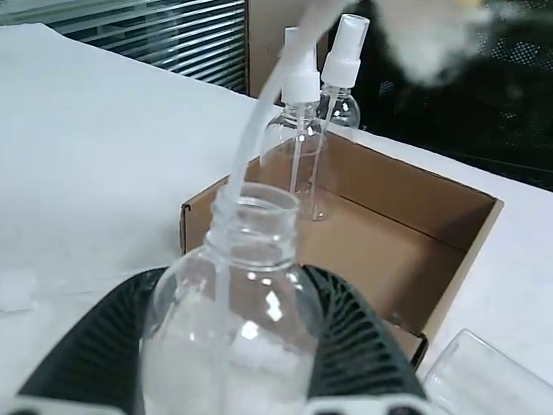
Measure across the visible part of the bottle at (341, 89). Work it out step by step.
Real span ≈ 8.0 cm
Opposite edges: (337, 133), (348, 14)
Span in pixels = √((348 − 337)² + (133 − 14)²) = 120 px
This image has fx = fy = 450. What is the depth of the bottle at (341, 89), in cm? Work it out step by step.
Distance from the camera = focal length × real span / span in pixels = 450 × 8.0 / 120 = 30.0 cm
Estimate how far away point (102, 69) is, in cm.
61.0
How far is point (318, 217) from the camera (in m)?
0.364
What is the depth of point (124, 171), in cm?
41.2
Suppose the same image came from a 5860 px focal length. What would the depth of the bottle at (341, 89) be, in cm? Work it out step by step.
Distance from the camera = focal length × real span / span in pixels = 5860 × 8.0 / 120 = 390.7 cm
